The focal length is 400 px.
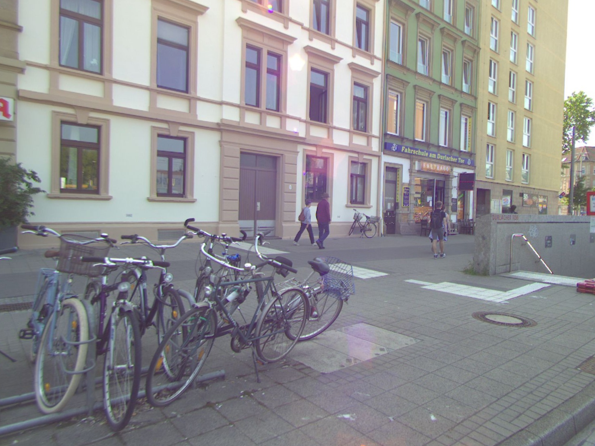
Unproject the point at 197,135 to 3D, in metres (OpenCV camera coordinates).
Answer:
(-3.30, -2.80, 13.29)

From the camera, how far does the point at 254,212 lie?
15.0 metres

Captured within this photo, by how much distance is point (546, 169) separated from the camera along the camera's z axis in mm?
31680

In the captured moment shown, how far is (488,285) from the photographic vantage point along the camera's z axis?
24.3ft

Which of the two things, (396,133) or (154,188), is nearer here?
(154,188)

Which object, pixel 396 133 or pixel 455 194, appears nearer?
pixel 396 133

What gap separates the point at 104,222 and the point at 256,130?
19.0 feet

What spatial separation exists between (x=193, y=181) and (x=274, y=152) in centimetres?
339

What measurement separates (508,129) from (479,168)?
4.94 metres

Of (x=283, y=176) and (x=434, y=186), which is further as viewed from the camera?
(x=434, y=186)

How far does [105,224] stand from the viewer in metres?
11.6

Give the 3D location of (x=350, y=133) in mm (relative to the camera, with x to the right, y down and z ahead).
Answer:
(2363, -3853, 17658)

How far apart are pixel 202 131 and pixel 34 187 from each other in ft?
16.7

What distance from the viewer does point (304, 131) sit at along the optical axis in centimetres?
1609

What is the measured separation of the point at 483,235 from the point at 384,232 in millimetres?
10450

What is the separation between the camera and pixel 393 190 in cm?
2035

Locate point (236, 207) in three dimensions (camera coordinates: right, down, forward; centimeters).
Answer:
(-213, -53, 1411)

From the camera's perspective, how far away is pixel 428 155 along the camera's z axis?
21074 millimetres

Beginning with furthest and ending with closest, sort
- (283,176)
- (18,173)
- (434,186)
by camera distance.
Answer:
1. (434,186)
2. (283,176)
3. (18,173)

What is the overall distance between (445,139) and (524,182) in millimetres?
10207

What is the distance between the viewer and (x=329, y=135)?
1694 cm

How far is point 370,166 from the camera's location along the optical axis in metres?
18.6

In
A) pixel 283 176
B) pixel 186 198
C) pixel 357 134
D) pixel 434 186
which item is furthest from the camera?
pixel 434 186
